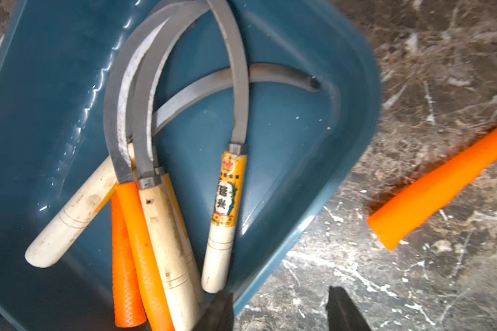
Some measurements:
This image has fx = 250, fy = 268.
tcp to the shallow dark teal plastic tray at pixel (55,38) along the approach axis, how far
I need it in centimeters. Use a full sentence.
Measured along the approach axis, the fingertips are short of the shallow dark teal plastic tray at pixel (55,38) by 15.1 centimetres.
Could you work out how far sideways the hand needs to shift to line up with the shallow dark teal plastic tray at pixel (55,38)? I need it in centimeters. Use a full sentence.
To be in line with the shallow dark teal plastic tray at pixel (55,38), the fingertips should slide 18.1 centimetres to the left.
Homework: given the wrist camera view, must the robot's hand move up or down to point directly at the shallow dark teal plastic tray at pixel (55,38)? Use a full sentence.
In my own camera frame, to point at the shallow dark teal plastic tray at pixel (55,38) I have to go up.
